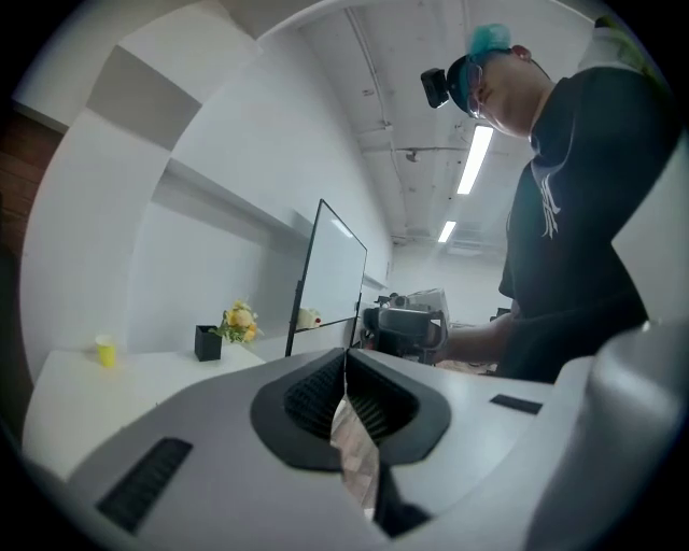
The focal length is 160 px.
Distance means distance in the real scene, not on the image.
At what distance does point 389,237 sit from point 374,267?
1.698 metres

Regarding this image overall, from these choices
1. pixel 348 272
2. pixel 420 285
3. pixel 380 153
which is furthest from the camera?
pixel 420 285

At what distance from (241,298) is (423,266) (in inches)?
203.80

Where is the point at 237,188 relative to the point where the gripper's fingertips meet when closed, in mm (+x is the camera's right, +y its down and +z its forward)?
(-512, -444, 530)

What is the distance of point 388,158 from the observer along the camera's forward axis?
206.3cm

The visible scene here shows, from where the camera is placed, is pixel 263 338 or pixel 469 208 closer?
pixel 263 338

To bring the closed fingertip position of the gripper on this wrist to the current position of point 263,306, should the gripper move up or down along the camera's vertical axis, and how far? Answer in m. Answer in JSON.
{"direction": "down", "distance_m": 0.193}

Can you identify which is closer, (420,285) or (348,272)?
(348,272)

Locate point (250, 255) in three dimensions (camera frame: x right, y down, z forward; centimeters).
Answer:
(-58.1, -9.7, 92.5)

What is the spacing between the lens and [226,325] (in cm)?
50.8

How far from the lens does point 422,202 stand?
3.140 m

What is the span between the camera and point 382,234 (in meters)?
3.689

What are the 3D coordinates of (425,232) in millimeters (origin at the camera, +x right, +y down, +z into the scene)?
(2462, -1156, 4529)

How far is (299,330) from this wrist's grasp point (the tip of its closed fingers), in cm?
98.4

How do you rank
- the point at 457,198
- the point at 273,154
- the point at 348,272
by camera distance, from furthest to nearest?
the point at 457,198 > the point at 348,272 > the point at 273,154

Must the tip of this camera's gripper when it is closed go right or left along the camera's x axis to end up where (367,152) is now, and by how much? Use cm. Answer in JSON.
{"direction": "right", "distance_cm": 32.0}

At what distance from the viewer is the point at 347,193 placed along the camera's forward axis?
5.725 ft

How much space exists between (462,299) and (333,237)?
486.1 centimetres

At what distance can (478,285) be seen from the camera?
412.9 cm

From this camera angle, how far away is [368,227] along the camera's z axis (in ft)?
8.650

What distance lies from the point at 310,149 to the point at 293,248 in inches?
31.49

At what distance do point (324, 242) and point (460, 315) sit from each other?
493.9 centimetres

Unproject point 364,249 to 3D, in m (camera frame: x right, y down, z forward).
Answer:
(0.256, -0.279, 2.019)

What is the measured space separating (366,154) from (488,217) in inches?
127.81

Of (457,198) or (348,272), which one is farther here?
(457,198)

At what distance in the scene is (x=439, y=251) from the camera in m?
4.820

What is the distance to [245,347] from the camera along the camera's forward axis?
93.5 centimetres
